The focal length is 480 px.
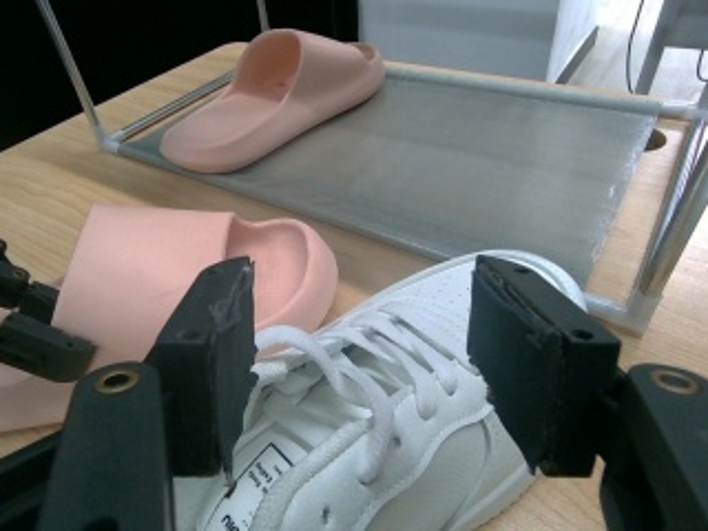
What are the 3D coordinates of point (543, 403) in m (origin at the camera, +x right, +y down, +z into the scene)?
(0.030, 0.022, 0.078)

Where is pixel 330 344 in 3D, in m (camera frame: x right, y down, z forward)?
(-0.008, 0.027, 0.167)

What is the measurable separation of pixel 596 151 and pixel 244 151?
0.28m

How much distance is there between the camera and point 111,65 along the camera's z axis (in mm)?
1102

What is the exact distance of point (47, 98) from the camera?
1.04m

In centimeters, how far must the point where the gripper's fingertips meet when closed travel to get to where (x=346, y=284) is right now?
19.1

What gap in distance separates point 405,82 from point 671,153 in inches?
9.95

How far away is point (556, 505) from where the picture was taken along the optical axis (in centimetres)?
20.2

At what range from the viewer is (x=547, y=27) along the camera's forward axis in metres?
1.58

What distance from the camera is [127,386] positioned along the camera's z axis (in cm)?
6.3

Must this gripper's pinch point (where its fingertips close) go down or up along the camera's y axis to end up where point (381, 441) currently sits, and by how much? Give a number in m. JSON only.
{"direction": "down", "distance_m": 0.037}

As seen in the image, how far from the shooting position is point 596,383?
74mm

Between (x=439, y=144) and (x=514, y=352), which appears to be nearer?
(x=514, y=352)

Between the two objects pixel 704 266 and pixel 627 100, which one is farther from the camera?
pixel 627 100

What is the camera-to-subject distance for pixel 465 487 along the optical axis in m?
0.16

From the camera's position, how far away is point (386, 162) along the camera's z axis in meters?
0.40

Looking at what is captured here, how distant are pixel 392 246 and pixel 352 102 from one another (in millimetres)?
207

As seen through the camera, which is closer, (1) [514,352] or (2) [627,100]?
(1) [514,352]

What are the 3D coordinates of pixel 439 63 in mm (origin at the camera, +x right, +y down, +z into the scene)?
(317, -763, 1829)

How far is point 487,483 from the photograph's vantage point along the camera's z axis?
0.550ft

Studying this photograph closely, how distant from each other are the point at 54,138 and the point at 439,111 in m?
0.41

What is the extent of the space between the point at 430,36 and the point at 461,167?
160.5 cm

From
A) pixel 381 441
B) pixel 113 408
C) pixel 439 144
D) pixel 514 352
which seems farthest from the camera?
pixel 439 144

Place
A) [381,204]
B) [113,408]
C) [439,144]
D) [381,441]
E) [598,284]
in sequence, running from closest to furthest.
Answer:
1. [113,408]
2. [381,441]
3. [598,284]
4. [381,204]
5. [439,144]

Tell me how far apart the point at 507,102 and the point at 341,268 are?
0.854 ft

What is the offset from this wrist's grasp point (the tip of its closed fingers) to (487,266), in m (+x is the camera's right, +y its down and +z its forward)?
(0.026, -0.008, -0.013)

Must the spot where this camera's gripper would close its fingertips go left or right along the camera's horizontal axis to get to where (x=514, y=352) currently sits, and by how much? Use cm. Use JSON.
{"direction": "right", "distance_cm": 2.7}
